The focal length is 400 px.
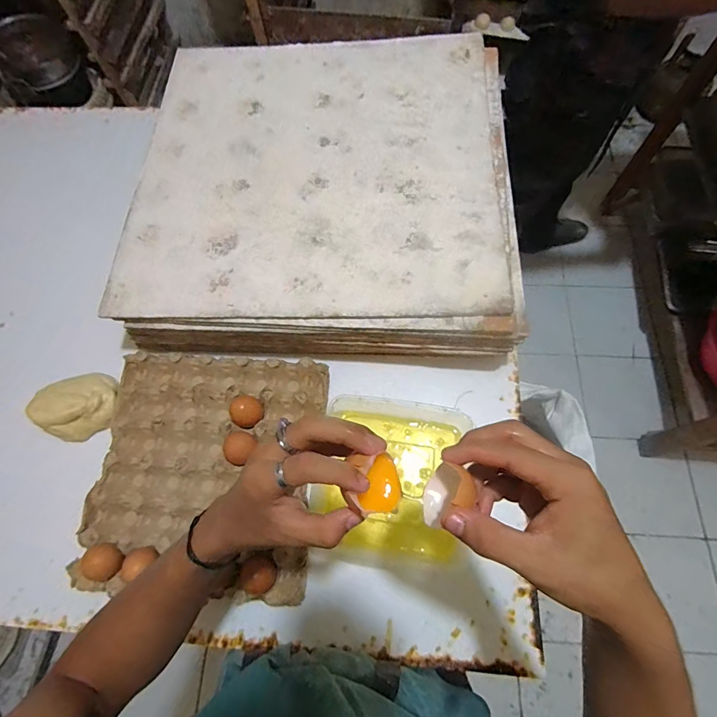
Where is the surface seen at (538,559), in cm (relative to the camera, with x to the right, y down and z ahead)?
(9.5, 10.6, 20.9)

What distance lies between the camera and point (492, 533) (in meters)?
0.22

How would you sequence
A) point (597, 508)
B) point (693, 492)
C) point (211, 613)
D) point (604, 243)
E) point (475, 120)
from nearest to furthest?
point (597, 508), point (211, 613), point (475, 120), point (693, 492), point (604, 243)

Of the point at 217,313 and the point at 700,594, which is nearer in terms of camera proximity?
the point at 217,313

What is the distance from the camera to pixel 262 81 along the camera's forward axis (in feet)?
2.37

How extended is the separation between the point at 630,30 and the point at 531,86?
0.692 feet

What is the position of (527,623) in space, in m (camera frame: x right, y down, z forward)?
(0.209, 0.328, 0.488)

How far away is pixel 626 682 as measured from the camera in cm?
23.2

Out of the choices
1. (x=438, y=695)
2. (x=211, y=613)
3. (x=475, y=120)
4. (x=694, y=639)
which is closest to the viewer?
(x=438, y=695)

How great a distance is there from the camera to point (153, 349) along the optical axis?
638 millimetres

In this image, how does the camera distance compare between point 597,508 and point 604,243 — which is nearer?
point 597,508

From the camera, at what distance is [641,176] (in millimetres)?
1419

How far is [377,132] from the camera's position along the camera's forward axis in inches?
26.19

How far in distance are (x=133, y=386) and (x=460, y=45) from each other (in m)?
0.80

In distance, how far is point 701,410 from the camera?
1111mm

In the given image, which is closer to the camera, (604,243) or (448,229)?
(448,229)

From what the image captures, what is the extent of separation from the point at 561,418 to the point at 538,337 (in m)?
0.65

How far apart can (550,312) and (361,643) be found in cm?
131.6

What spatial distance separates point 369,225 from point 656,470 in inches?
50.61

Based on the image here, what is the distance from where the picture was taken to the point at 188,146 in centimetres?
67.2

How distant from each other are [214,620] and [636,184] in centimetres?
180.1

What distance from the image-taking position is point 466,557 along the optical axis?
0.52 m

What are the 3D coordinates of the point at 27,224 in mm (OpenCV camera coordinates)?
(-1002, -405, 1197)
